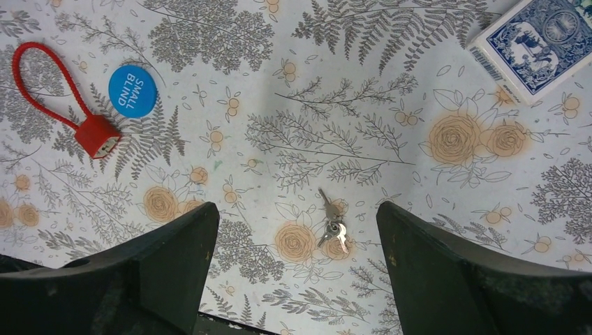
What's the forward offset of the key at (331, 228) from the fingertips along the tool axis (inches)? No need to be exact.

approx. 2in

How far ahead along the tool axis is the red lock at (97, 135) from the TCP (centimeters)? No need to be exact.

approx. 13cm

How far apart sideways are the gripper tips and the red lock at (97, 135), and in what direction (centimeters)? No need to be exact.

20cm left

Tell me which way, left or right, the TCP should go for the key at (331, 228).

right

